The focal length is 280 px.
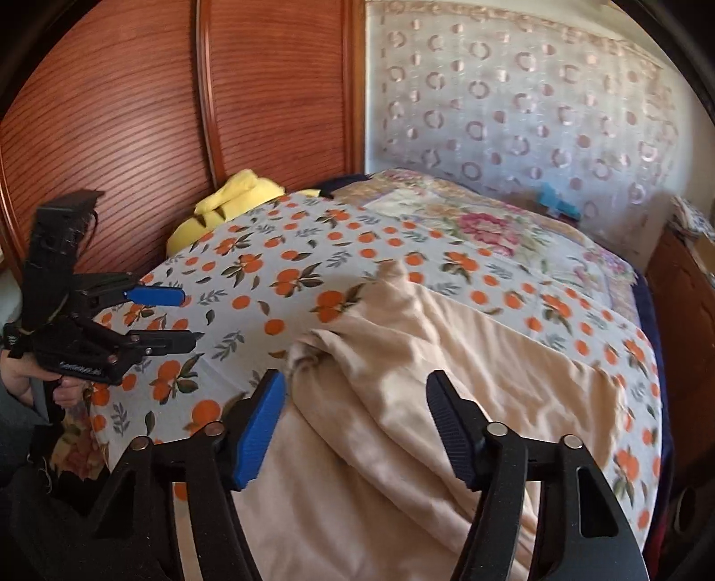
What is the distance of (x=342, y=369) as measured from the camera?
0.195 metres

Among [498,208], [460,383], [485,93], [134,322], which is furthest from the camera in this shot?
[485,93]

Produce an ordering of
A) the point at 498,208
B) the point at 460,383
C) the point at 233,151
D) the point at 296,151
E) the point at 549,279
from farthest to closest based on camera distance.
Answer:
the point at 498,208 → the point at 296,151 → the point at 233,151 → the point at 549,279 → the point at 460,383

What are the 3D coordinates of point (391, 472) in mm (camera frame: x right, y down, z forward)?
(22, 101, 145)

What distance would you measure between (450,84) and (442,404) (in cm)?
214.2

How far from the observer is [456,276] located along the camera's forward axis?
11.25 inches

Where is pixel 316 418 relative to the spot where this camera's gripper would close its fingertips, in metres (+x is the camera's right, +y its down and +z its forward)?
(-0.028, 0.041, 0.048)

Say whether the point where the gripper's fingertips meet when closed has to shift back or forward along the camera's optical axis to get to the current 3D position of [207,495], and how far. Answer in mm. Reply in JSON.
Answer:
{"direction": "back", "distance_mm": 82}

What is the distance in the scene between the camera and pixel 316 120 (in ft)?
3.094

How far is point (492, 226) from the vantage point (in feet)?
3.106

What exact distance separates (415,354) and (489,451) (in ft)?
0.415

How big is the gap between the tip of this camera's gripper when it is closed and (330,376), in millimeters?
73

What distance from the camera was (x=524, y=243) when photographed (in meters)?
0.872

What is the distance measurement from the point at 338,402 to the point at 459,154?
2.072m

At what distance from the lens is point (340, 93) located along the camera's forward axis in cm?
95.0

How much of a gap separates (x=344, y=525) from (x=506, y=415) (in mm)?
132

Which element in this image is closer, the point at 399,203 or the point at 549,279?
the point at 549,279

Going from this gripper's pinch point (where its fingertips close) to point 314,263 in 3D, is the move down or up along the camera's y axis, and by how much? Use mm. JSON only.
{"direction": "up", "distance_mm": 85}

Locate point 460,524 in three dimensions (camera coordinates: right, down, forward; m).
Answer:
(0.061, 0.128, 0.116)

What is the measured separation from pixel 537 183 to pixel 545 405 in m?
1.949

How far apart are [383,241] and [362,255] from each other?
43 mm

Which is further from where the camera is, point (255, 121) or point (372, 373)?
point (255, 121)

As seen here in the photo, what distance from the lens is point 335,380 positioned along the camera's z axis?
0.195 meters

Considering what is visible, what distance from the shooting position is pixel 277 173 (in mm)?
929

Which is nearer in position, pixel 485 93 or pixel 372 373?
pixel 372 373

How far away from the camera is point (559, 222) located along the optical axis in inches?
40.12

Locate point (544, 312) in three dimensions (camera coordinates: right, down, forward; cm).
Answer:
(20.2, 0.7, 24.5)
